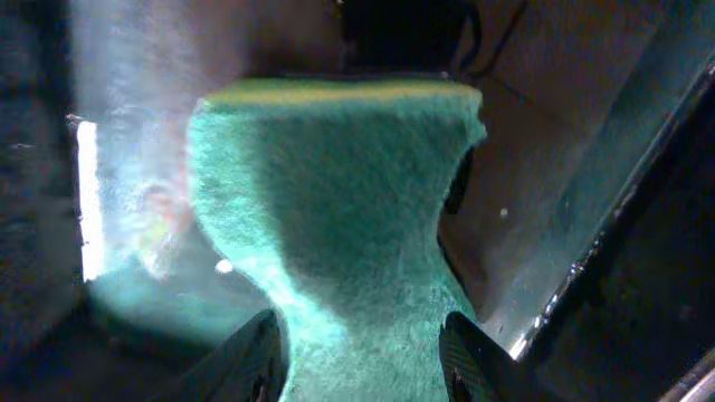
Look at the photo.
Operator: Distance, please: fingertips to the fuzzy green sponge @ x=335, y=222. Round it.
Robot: 1 in.
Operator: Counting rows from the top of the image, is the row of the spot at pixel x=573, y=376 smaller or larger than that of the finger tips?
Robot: Larger.
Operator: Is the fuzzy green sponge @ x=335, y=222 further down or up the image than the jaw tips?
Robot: Up.
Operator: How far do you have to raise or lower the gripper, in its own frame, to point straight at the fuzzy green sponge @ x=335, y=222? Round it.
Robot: 1 in up.
